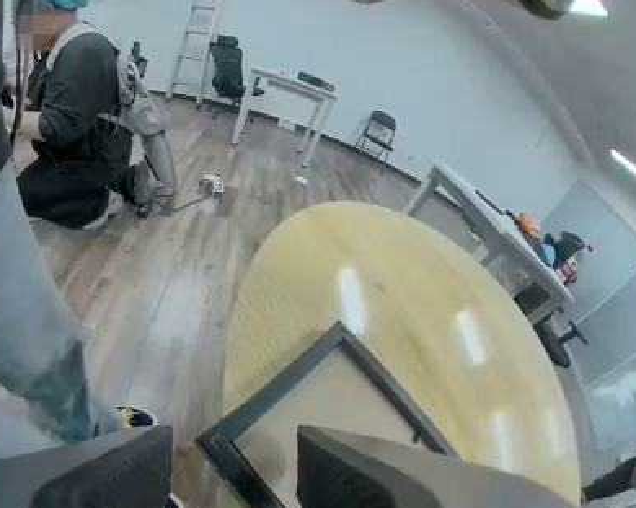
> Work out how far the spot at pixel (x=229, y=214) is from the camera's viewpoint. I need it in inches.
58.7 in
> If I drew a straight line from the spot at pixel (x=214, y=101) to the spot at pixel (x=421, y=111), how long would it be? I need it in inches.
126.4 in
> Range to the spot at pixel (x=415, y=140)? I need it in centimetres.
430.3 cm
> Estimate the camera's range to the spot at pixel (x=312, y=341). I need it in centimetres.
16.5 cm
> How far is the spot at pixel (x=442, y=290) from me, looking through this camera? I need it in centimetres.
31.7 cm
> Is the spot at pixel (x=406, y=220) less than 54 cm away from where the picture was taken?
Yes
